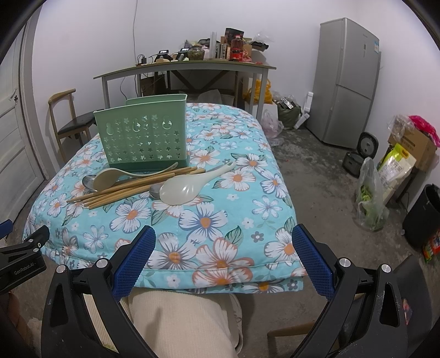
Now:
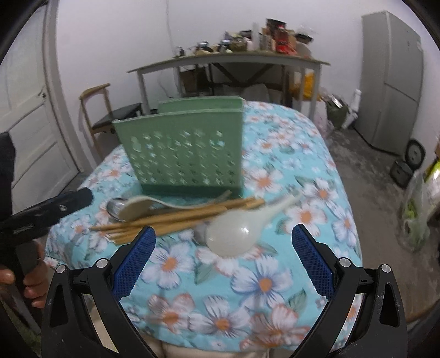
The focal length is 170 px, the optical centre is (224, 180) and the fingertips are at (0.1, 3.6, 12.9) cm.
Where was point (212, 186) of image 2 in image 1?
[164, 160]
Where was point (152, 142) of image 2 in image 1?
[121, 126]
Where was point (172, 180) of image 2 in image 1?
[134, 157]
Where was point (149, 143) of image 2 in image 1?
[119, 127]
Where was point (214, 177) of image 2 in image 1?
[166, 152]
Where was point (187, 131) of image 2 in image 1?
[146, 116]
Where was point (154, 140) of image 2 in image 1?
[123, 124]
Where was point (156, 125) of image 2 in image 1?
[124, 113]
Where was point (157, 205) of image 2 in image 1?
[122, 177]
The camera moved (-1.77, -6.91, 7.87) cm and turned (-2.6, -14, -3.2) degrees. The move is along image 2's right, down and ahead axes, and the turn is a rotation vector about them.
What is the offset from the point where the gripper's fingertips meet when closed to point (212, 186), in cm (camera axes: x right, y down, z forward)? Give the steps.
Same point in image 1: (164, 160)
Lens distortion: small
Without the rotation = (164, 160) rotated by (2.6, 14, 3.2) degrees = (209, 151)
Parallax in y = 151 − 186 = -35 px
Pixels from centre = 151 − 180 = -29 px
Depth = (focal length × move down − pixels from centre × move ahead) ÷ parallax = (170 × (-6.91) − (-29) × 7.87) ÷ (-35) = (-1174.7 − (-228.23)) ÷ (-35) = -946.47 ÷ (-35) = 27.0 cm
Right of the camera = (x − centre x) × depth ÷ focal length = (212 − 224) × 27.0 ÷ 170 = -1.9 cm
Down from the camera = (y − centre y) × depth ÷ focal length = (186 − 180) × 27.0 ÷ 170 = 1.0 cm
Offset = (right, down, depth) − fingertips = (-1.9, 1.0, 27.0) − (0.1, 3.6, 12.9) = (-2.0, -2.6, 14.1) cm
Between the fingers? no
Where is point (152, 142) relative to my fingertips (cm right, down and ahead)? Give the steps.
Same point in image 1: (121, 126)
Lens distortion: too large to triangulate
Depth ≈ 21.7 cm
Right of the camera ≈ -10.1 cm
Down from the camera ≈ -5.4 cm
Offset = (right, down, depth) − fingertips = (-10.1, -5.4, 21.7) − (0.1, 3.6, 12.9) = (-10.2, -9.0, 8.8) cm
Between the fingers? no
